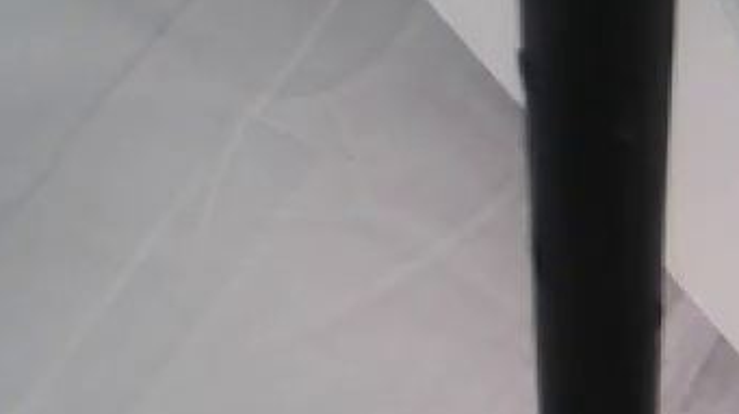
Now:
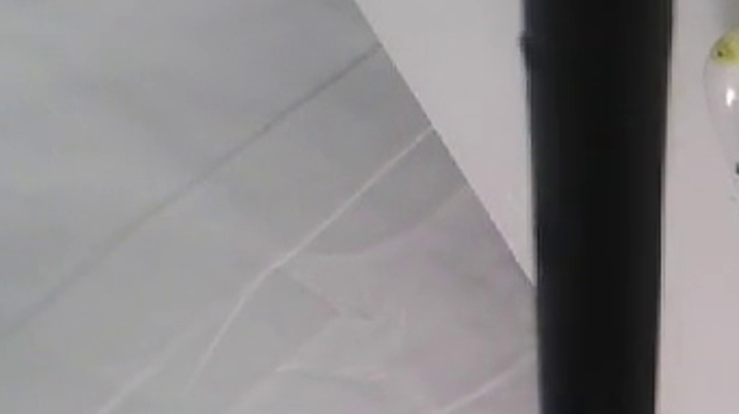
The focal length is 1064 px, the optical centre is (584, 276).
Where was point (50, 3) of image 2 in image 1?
out of view
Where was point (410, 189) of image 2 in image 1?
[366, 20]
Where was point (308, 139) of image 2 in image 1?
out of view
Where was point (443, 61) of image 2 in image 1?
out of view
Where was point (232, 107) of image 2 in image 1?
out of view
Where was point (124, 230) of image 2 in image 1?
[96, 97]
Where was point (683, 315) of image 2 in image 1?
hidden
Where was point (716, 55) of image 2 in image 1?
out of view
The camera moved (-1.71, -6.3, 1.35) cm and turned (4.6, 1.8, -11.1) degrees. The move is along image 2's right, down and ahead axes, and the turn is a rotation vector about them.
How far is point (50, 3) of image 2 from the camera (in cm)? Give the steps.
Same point in image 1: out of view, so can't triangulate
Depth ≈ 41.3 cm
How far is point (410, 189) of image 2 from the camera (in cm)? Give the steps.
Same point in image 1: (366, 20)
Lens distortion: small
With the camera's turn undone = (366, 20) rotated by (-4.6, -1.8, 11.1) degrees = (380, 67)
Parallax in y = 67 - 189 = -122 px
Pixels from centre = 67 - 276 = -209 px
Depth = (focal length · move down - pixels from centre · move ahead) / parallax = (1064 · (-6.3) - (-209) · 1.35) / (-122) = (-6703.2 - (-282.15)) / (-122) = -6421.05 / (-122) = 52.6 cm
